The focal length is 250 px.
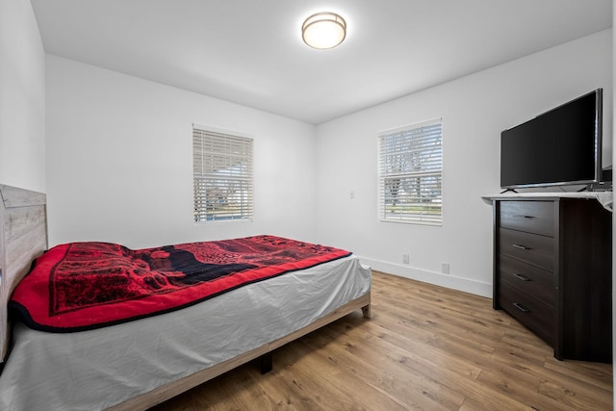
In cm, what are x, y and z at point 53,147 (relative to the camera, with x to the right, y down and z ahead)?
(-251, -57, 245)

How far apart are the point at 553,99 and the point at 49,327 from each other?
3935 millimetres

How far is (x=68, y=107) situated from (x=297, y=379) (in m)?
3.30

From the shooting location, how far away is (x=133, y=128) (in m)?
2.90

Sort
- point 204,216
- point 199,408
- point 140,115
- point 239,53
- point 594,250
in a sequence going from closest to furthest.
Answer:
point 199,408 → point 594,250 → point 239,53 → point 140,115 → point 204,216

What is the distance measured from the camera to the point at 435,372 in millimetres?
1603

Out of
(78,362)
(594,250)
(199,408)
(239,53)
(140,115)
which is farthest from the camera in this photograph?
(140,115)

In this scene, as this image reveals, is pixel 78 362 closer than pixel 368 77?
Yes

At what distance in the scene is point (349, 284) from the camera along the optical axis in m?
2.19

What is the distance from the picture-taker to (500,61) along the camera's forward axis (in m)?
2.61

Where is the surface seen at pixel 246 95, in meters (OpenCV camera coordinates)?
(-0.85, -1.53, 3.46)

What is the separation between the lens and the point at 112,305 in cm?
115

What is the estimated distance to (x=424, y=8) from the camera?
6.13 ft

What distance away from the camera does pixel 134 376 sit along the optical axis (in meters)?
1.12

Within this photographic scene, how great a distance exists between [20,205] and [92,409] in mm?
1122

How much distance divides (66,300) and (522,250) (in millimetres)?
3083

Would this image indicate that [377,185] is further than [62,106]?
Yes

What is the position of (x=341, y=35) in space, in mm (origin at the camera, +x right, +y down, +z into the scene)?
(276, -1416, 2068)

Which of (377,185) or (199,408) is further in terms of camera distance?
(377,185)

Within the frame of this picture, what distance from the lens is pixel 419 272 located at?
3.38 metres

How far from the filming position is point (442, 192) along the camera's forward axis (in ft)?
10.4

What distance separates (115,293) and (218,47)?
224cm

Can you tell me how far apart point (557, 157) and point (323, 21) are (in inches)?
84.0
